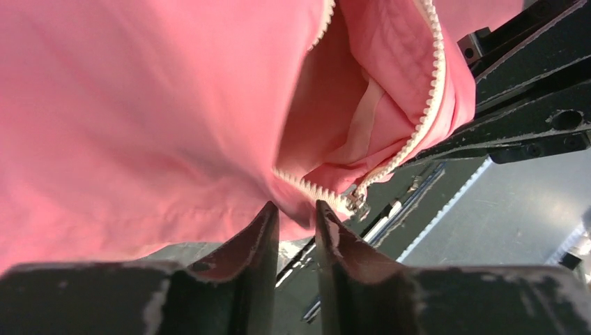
Of the point at (477, 249) and the point at (113, 63), the more distant from the viewpoint is the point at (477, 249).
Of the two, the point at (62, 230) and the point at (549, 95), the farther is the point at (62, 230).
The point at (380, 168) appears at a camera distance of 14.0 cm.
The estimated depth of the point at (537, 65) from the camera is 11.6 cm.
The point at (21, 72) has a depth from the camera of 14.6 cm.
Taking depth into account, the point at (62, 230) and the point at (380, 168) are 18.9 cm apart.
